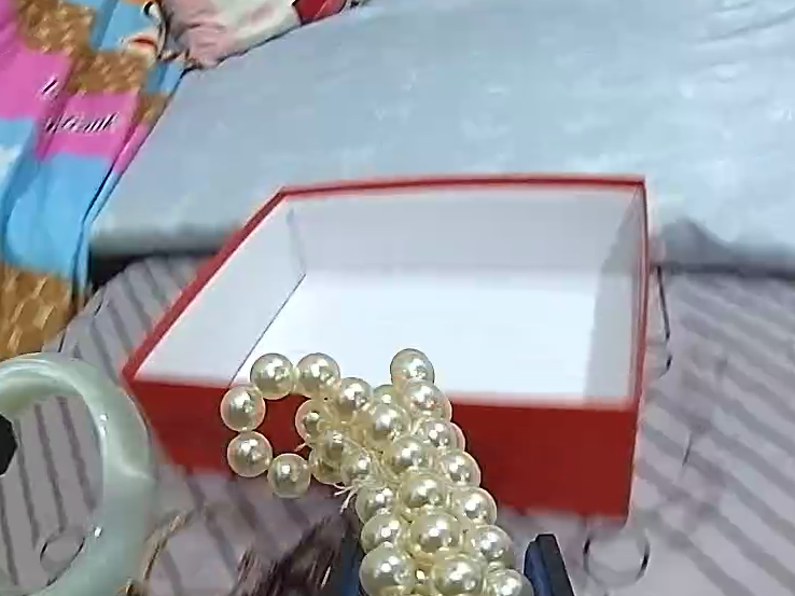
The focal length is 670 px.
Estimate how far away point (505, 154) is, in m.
0.46
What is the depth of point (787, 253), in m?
0.34
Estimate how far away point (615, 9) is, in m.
0.77
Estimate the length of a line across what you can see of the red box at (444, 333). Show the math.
Physical span ≈ 24.7 cm
Opposite edges: (166, 313), (642, 348)
Span in the image = √((642 - 166)² + (348 - 313)²) = 477 px
